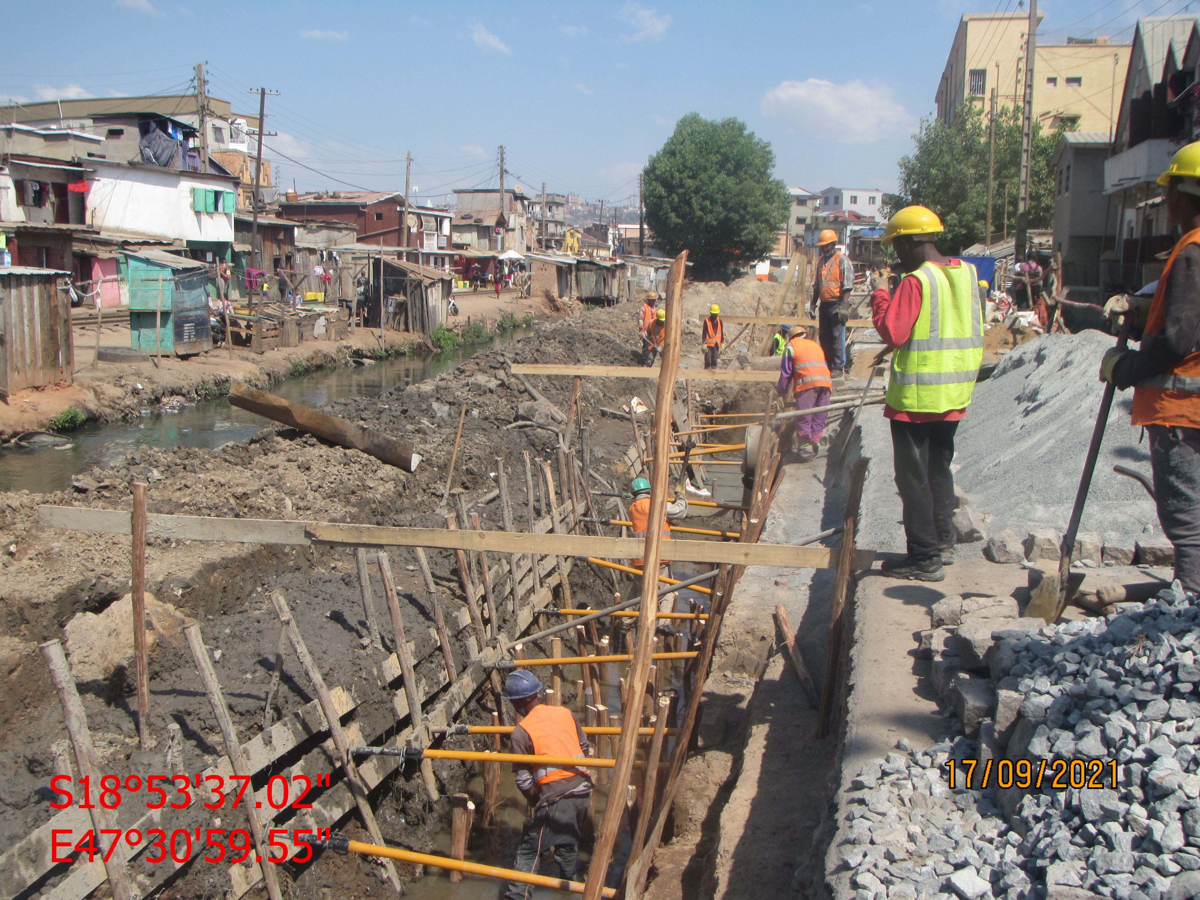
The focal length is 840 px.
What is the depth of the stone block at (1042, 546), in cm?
429.7
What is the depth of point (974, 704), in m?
2.852
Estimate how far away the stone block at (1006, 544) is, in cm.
449.2
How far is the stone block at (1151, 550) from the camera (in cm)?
420.3
